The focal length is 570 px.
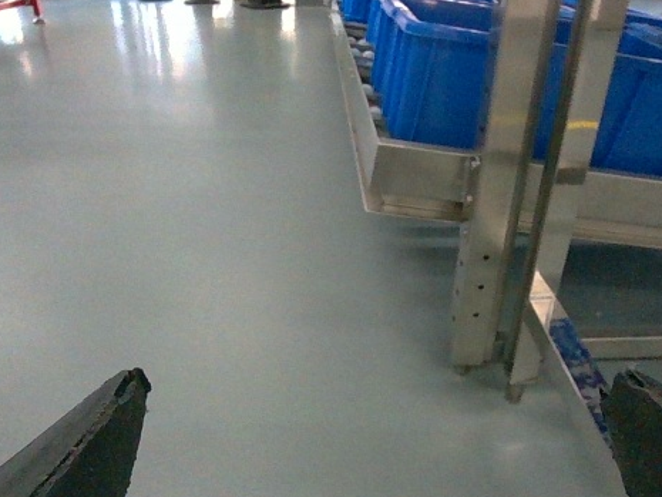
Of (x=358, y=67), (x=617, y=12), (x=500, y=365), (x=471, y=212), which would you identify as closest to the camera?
(x=617, y=12)

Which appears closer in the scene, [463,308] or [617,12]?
[617,12]

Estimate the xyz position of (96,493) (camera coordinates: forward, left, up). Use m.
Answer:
(0.084, 0.035, -0.037)

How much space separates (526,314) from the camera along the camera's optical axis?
778 millimetres

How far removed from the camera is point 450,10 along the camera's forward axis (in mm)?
1038

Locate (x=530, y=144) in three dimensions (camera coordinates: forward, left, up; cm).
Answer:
(71.5, -24.7, 12.9)

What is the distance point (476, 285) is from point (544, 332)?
0.130 meters

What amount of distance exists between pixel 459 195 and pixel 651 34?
511 millimetres

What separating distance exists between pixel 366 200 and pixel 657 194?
0.409 m

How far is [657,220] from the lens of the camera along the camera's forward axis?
836mm

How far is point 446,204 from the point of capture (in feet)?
2.706

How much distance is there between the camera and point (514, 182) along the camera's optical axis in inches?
29.01

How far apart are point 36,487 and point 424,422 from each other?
31.92 inches

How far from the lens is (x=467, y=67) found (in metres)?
0.766

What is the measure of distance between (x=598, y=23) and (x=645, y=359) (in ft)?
2.014

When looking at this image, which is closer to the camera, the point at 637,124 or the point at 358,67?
the point at 637,124

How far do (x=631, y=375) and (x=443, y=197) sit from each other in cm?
73.6

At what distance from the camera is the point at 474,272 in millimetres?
799

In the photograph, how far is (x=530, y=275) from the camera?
2.506 ft

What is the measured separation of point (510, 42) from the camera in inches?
25.55

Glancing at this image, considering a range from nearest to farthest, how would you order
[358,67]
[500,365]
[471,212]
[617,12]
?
[617,12] < [471,212] < [500,365] < [358,67]

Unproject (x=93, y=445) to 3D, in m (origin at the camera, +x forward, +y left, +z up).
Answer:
(0.083, 0.035, -0.029)
